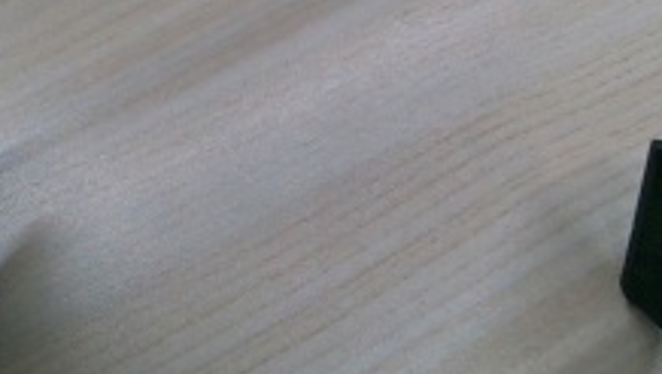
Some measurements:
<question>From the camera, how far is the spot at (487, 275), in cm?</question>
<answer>It's roughly 15.4 centimeters from the lens.</answer>
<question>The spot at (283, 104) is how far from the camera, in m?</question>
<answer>Maybe 0.166 meters.</answer>
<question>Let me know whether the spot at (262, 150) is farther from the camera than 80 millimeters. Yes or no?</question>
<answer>Yes.</answer>
